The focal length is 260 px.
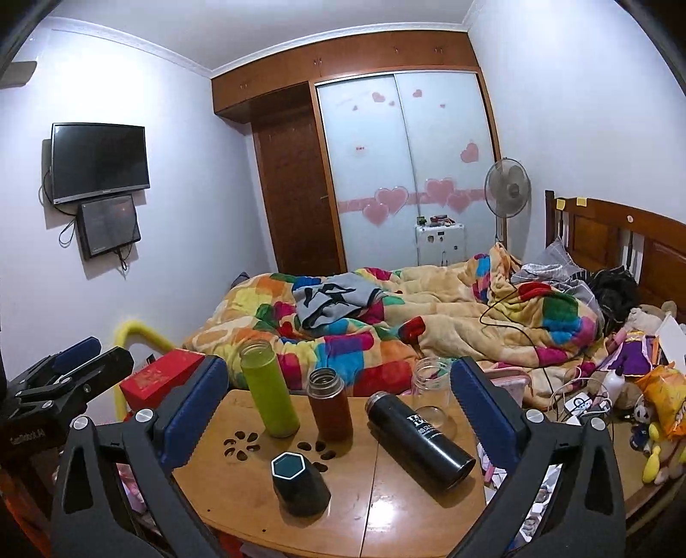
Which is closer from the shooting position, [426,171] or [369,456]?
[369,456]

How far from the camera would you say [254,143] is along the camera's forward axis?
2.731 m

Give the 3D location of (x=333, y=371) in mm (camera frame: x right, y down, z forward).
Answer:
(-5, 133, 394)

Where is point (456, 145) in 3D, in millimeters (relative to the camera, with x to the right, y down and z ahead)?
(1027, -1197, 1892)

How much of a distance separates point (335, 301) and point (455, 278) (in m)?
0.542

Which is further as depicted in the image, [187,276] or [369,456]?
[187,276]

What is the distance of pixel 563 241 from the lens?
1120 mm

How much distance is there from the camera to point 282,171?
2827 millimetres

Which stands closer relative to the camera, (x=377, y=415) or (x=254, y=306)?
(x=377, y=415)

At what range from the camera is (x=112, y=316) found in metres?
1.057

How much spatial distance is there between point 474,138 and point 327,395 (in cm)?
238.1

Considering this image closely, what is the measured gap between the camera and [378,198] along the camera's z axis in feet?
7.246

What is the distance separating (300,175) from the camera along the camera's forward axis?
2809 mm

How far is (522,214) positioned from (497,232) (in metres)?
0.273

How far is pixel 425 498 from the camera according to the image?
261 mm

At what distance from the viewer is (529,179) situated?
4.721 feet

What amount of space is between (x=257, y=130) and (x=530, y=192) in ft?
9.527

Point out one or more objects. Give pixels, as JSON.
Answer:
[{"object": "clear jar", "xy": [431, 395]}]
